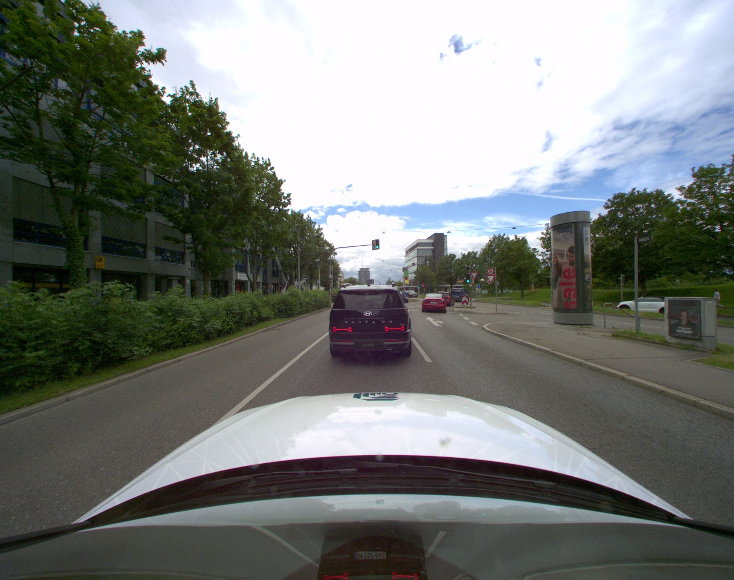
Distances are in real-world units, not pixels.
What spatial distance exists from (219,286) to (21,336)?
99.4ft

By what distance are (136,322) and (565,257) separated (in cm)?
1495

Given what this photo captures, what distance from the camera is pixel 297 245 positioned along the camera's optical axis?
131 ft

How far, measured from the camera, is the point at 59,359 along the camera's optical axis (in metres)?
4.76

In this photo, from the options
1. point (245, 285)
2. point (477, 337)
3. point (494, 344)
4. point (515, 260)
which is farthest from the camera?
point (515, 260)

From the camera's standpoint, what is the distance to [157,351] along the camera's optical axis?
23.8 ft

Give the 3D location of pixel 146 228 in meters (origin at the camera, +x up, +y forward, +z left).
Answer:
(4.06, 18.78, 15.41)

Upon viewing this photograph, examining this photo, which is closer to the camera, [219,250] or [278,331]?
[278,331]

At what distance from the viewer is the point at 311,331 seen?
11.2 m

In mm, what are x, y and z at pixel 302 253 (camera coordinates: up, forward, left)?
(5455, 43806, 11088)

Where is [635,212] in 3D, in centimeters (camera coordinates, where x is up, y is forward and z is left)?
(884, 3245, -3115)

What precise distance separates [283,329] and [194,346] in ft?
14.0

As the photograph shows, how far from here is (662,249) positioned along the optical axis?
28.0 meters

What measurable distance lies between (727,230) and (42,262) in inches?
1607

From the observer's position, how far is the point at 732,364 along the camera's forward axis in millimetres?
4976

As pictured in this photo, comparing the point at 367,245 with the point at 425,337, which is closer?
the point at 425,337

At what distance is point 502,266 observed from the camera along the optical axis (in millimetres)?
42618

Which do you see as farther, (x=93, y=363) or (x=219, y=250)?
(x=219, y=250)

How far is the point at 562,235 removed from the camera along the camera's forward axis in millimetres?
11963

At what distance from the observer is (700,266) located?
1067 inches

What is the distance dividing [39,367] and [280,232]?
22.6m

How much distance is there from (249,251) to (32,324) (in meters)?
24.9

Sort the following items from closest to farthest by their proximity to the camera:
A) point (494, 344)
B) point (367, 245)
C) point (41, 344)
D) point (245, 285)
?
point (41, 344) → point (494, 344) → point (367, 245) → point (245, 285)
